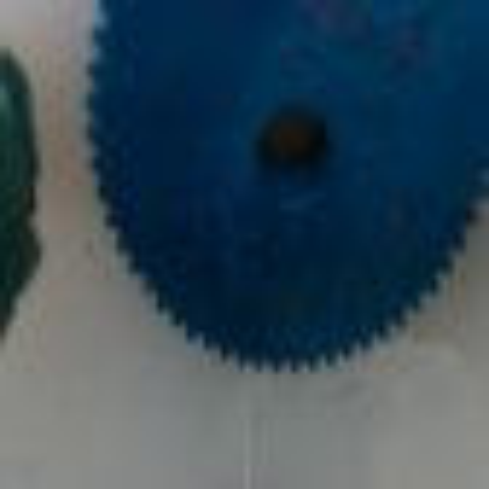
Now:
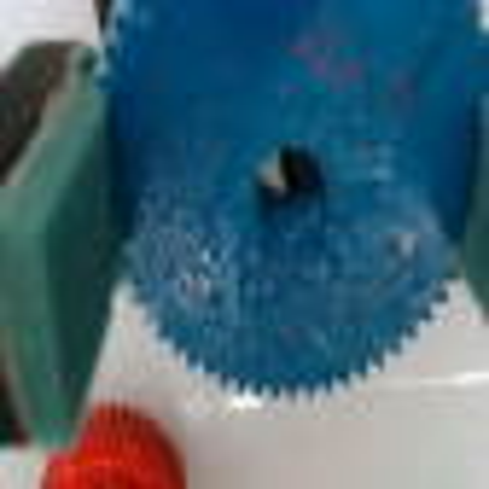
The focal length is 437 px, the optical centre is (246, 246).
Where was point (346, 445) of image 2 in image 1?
out of view
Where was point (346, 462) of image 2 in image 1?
out of view
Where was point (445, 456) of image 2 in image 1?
out of view
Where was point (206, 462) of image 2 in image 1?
out of view
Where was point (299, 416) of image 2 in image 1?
out of view
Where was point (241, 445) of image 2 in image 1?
out of view
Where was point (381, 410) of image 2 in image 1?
out of view
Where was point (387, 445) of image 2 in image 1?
out of view
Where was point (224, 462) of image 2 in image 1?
out of view
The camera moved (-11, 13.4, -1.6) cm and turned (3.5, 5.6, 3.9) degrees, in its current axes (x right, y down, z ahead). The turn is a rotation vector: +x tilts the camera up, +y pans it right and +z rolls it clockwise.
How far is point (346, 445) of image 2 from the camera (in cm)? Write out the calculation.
Same point in image 1: out of view, so can't triangulate
Depth by eye ≈ 42.4 cm
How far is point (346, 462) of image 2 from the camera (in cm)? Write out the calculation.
Same point in image 1: out of view, so can't triangulate
Depth by eye ≈ 43.2 cm
